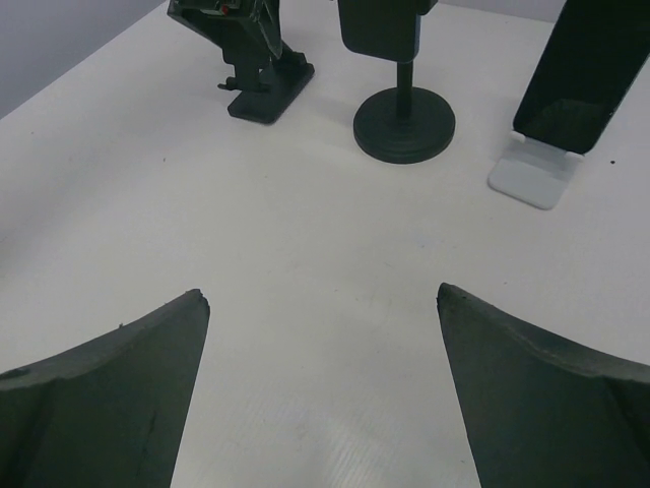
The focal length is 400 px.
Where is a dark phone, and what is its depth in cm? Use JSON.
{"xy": [594, 56], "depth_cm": 31.1}
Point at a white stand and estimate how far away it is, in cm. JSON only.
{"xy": [533, 173], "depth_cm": 38.8}
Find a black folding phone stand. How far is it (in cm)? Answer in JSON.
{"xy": [242, 25], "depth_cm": 40.2}
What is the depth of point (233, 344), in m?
0.333
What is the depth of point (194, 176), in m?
0.448
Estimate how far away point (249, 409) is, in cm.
30.2
